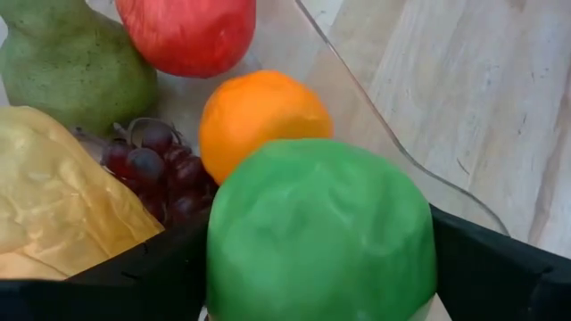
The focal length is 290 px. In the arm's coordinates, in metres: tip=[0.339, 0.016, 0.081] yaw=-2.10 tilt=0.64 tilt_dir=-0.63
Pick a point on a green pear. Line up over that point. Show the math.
Green pear: pixel (78, 74)
Where the gripper would land: (314, 213)
Offset right in the image ≈ -0.115 m
Offset up in the image ≈ 0.073 m
Image right, in the arm's axes = (cos(yaw), sin(yaw)) = (cos(-2.10), sin(-2.10)) = (-0.505, -0.863)
Image up, in the arm's axes = (-sin(yaw), cos(yaw)) = (0.863, -0.505)
Move = offset right × image right + offset up × image up = -0.115 × (-0.505, -0.863) + 0.073 × (0.863, -0.505) = (0.121, 0.062) m
New position = tip + move = (0.339, 0.016) + (0.121, 0.062) = (0.460, 0.078) m
Length of the move = √(0.121² + 0.062²) = 0.136 m
Already lined up (within 0.02 m)? 0.136 ≥ 0.02, so no
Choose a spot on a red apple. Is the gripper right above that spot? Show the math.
Red apple: pixel (191, 34)
Where the gripper would land: (314, 213)
Offset right in the image ≈ -0.057 m
Offset up in the image ≈ 0.088 m
Image right, in the arm's axes = (cos(yaw), sin(yaw)) = (cos(-2.10), sin(-2.10)) = (-0.505, -0.863)
Image up, in the arm's axes = (-sin(yaw), cos(yaw)) = (0.863, -0.505)
Move = offset right × image right + offset up × image up = -0.057 × (-0.505, -0.863) + 0.088 × (0.863, -0.505) = (0.105, 0.005) m
New position = tip + move = (0.339, 0.016) + (0.105, 0.005) = (0.444, 0.021) m
Length of the move = √(0.105² + 0.005²) = 0.105 m
Lined up (within 0.02 m)? 0.105 ≥ 0.02, so no
